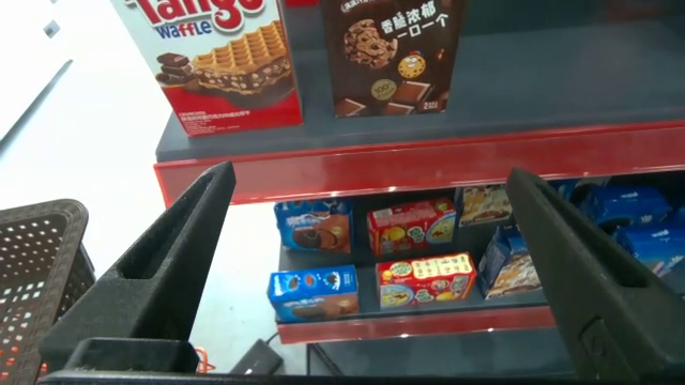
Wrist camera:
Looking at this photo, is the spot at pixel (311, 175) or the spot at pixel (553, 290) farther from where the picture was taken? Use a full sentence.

When the spot at pixel (311, 175) and the spot at pixel (553, 290) are compared by camera distance, the farther is the spot at pixel (311, 175).

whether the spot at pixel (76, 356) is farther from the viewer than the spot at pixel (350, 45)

No

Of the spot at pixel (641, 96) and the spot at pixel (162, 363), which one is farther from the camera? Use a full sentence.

Between the spot at pixel (162, 363) and the spot at pixel (641, 96), the more distant from the lens is the spot at pixel (641, 96).

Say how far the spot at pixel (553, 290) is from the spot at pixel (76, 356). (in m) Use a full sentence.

The actual distance between the spot at pixel (553, 290) and the spot at pixel (76, 356) is close to 0.113 m.

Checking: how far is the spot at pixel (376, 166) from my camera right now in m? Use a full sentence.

The camera sees the spot at pixel (376, 166) at a depth of 0.279 m.

